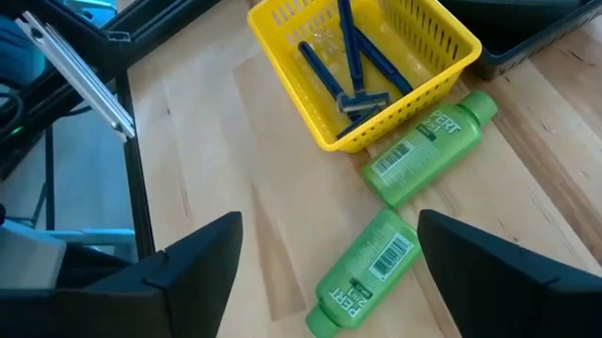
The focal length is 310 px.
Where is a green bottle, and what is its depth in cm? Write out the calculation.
Position in the image: (374, 262)
Edge pixels: (339, 260), (383, 298)
Apparent size = √((383 − 339)² + (298 − 260)²) = 58 px
Actual size ≈ 3.7 cm
Distance = focal length × actual size ÷ apparent size = 310 × 3.7 ÷ 58 = 19.8 cm
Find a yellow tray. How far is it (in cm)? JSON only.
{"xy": [417, 33], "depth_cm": 23.1}
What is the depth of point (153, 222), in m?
0.310
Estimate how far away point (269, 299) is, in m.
0.242
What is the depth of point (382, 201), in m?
0.230
